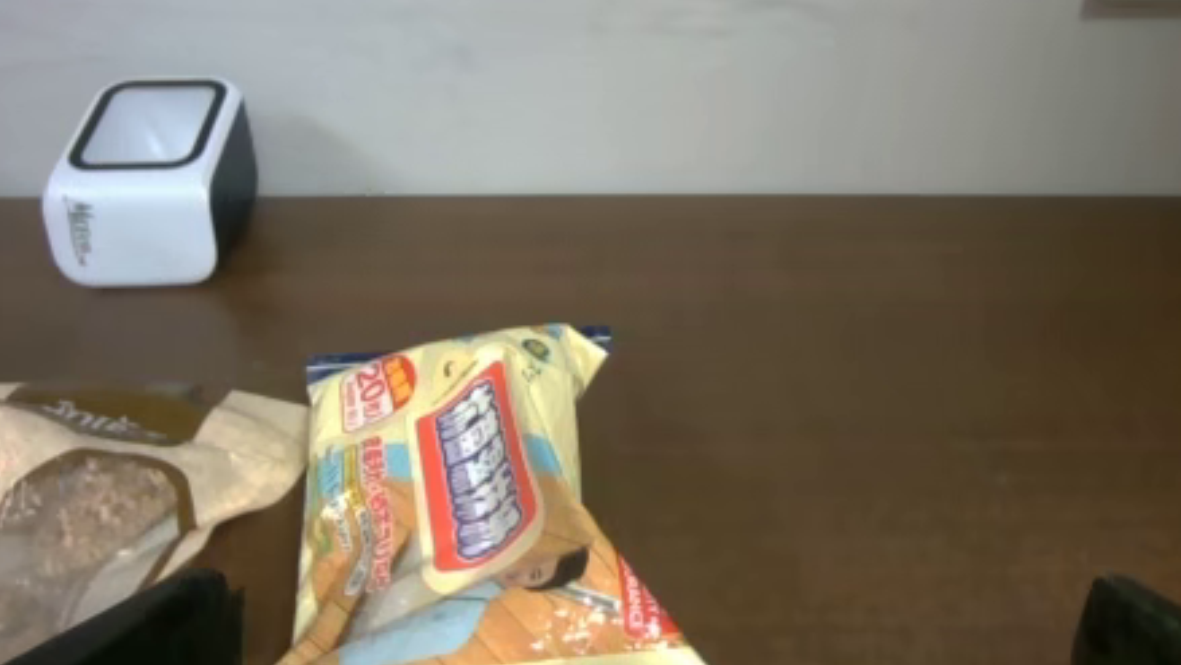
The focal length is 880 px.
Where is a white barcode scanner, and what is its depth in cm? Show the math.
Position in the image: (151, 189)
Edge pixels: (49, 181), (256, 181)
Span in pixels = 256 − 49 = 207 px
Physical span ≈ 11.7 cm
Depth = focal length × physical span ÷ span in pixels = 880 × 11.7 ÷ 207 = 49.7 cm
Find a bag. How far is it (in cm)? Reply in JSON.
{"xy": [485, 644], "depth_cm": 23.3}
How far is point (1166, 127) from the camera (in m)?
0.646
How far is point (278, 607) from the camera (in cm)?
30.6
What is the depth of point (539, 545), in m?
0.264
